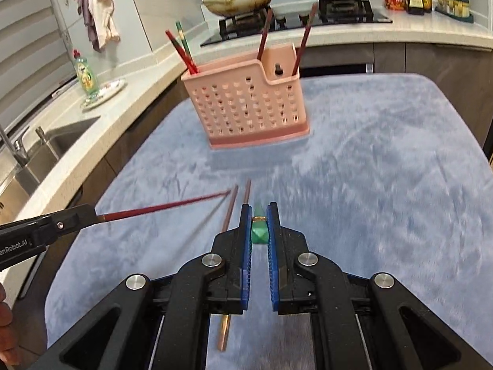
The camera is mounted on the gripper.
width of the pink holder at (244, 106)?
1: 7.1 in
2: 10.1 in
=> 1
